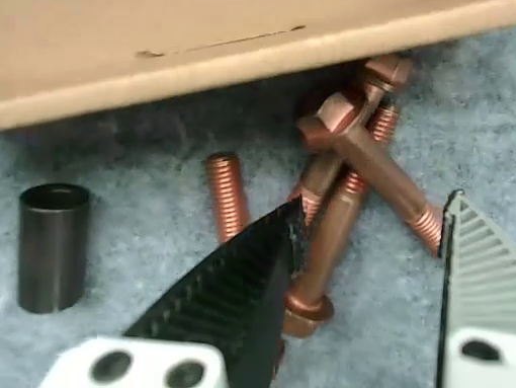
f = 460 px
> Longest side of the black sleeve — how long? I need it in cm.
3.7 centimetres
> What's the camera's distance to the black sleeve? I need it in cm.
12.8 centimetres
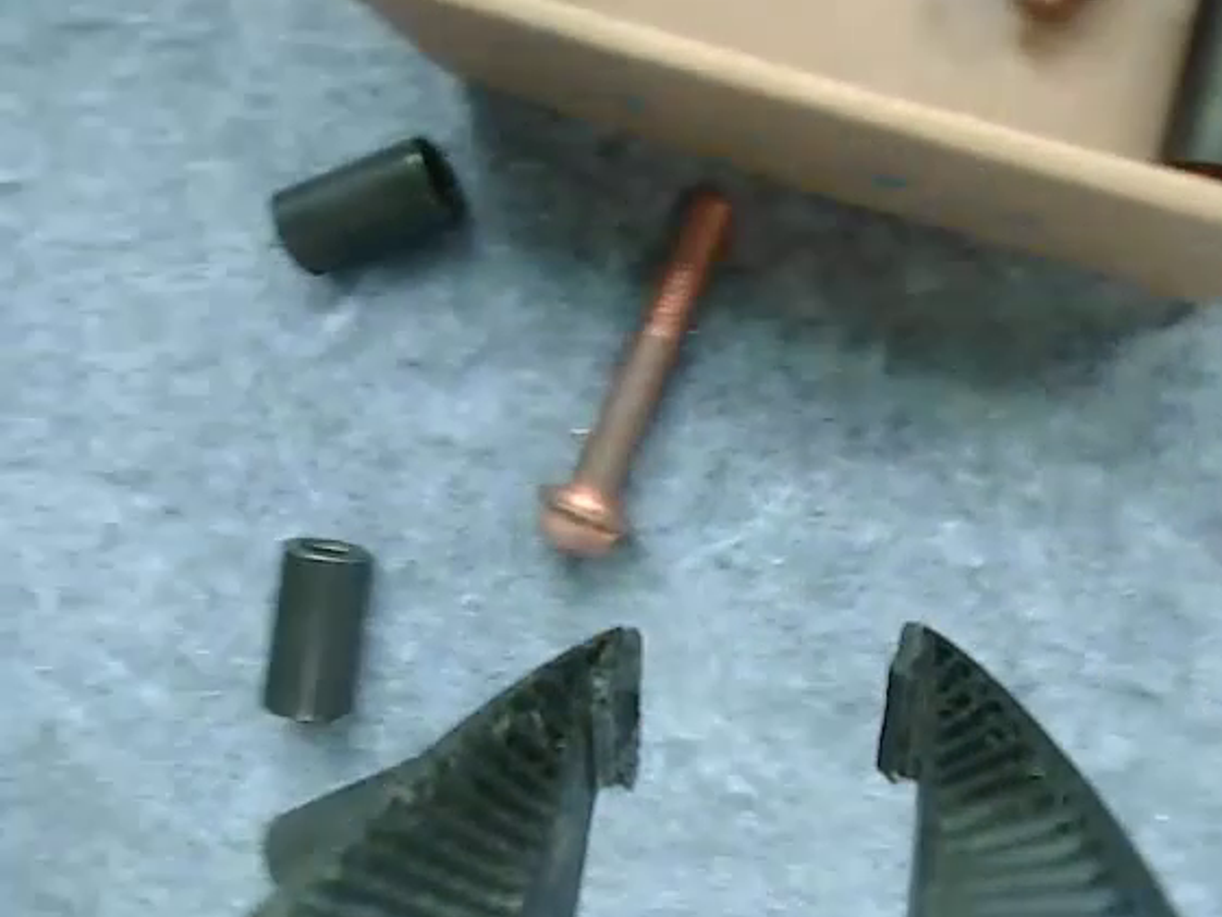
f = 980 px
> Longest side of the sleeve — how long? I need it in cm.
3.6 centimetres
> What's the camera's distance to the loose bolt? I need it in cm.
18.8 centimetres
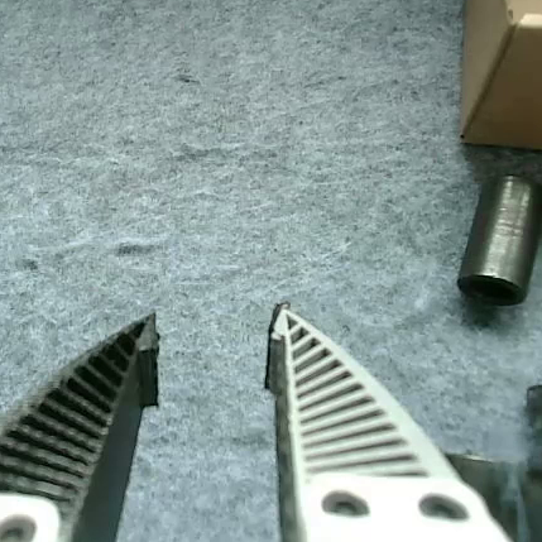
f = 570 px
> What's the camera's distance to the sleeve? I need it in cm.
15.8 centimetres
